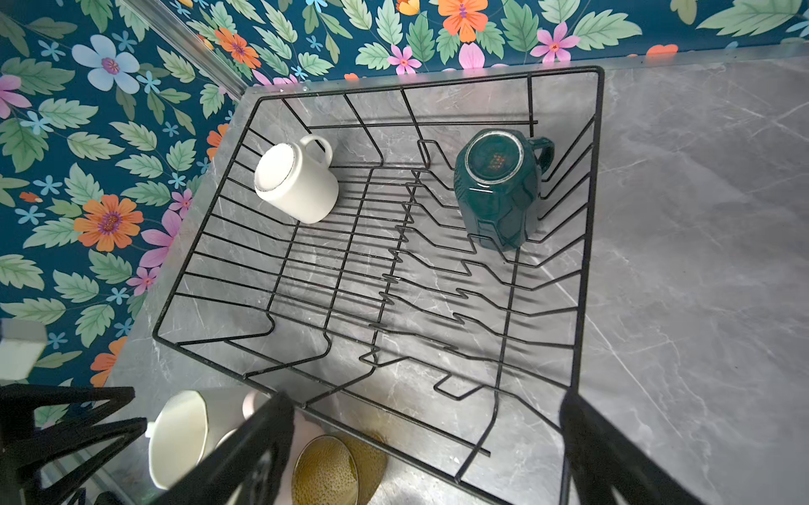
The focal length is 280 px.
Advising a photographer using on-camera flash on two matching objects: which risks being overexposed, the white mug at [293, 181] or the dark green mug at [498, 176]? the dark green mug
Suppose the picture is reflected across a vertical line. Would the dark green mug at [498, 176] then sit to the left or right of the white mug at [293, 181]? left
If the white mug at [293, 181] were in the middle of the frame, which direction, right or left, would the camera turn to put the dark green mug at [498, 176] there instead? right
